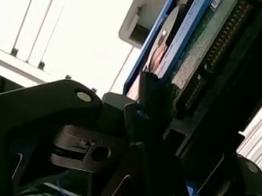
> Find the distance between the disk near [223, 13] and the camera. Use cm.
Looks like 11.7 centimeters.
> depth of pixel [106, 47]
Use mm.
It's roughly 489 millimeters from the lens.
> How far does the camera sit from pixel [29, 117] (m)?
I'd estimate 0.095 meters.
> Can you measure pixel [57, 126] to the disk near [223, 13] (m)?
Roughly 0.064 meters in a straight line.
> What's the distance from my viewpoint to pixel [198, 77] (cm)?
It's 12.1 centimeters away.
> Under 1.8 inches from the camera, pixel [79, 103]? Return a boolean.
False
